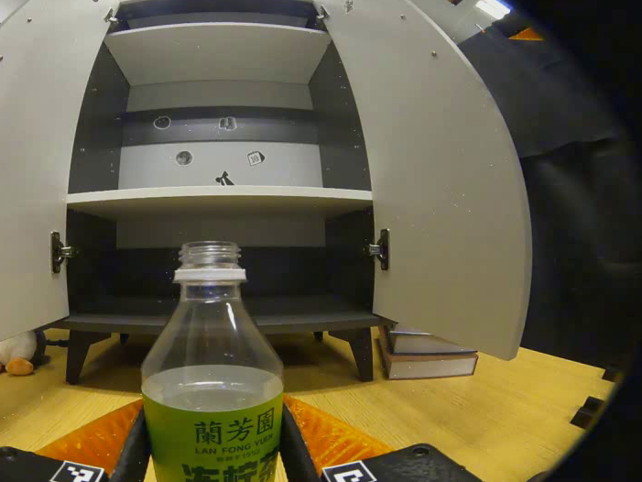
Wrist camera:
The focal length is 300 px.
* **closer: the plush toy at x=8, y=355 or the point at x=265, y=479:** The point at x=265, y=479
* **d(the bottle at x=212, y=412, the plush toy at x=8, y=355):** 48.6 cm
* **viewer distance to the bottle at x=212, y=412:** 7.4 cm
